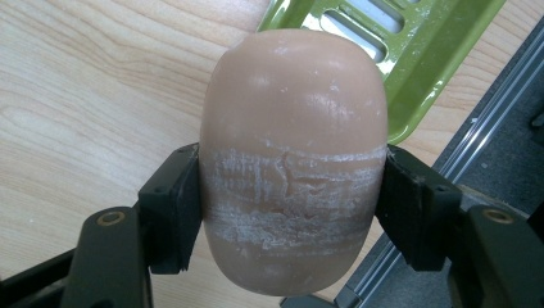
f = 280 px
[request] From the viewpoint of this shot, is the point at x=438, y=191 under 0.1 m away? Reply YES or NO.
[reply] YES
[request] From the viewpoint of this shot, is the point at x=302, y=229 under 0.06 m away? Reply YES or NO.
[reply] NO
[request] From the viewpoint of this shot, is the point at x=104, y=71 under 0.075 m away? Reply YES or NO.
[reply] NO
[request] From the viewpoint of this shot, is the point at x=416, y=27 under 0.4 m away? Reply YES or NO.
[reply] YES
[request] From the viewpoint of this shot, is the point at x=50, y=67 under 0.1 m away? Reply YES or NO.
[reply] NO
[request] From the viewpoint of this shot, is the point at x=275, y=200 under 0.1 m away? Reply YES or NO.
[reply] YES
